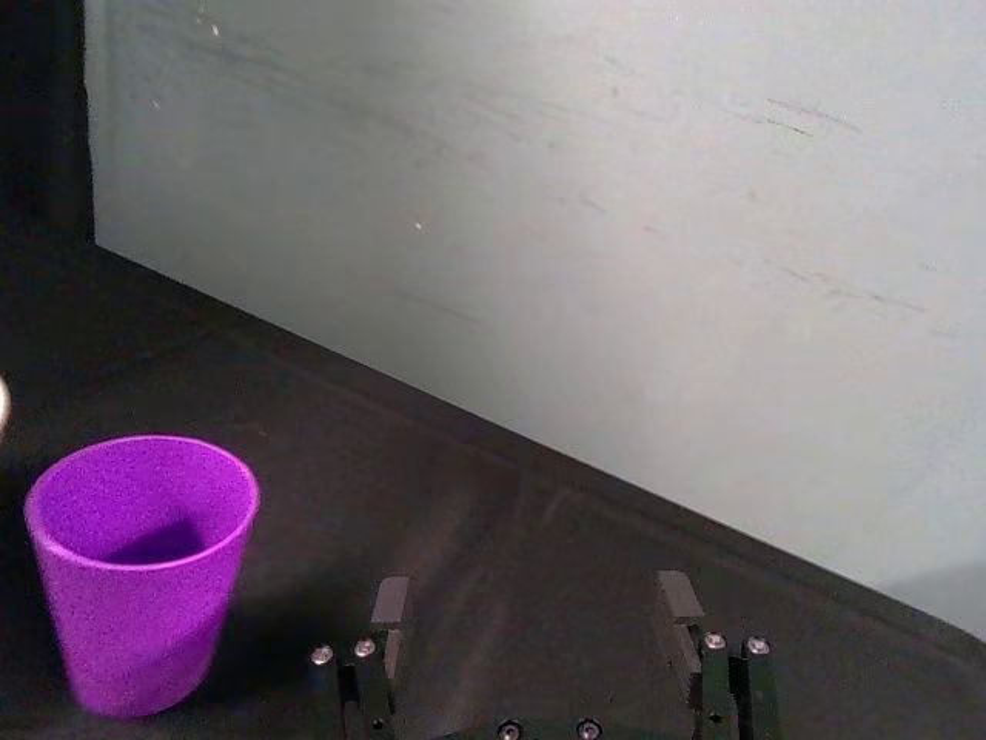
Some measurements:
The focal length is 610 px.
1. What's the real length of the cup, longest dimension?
~9.6 cm.
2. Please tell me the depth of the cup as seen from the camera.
~17.1 cm.
